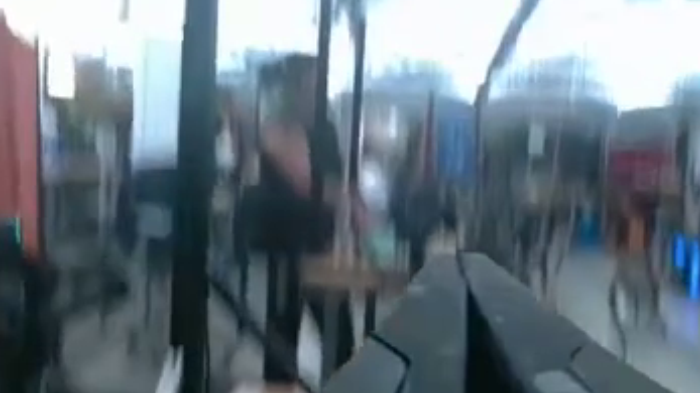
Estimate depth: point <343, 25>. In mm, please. Somewhere near 3789 mm.
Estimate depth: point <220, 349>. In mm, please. Somewhere near 918 mm.
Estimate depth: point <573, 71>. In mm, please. Somewhere near 4386 mm.
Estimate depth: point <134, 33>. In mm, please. Somewhere near 3342 mm.
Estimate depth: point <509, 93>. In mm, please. Somewhere near 4427 mm.
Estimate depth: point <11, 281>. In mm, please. Somewhere near 820 mm.
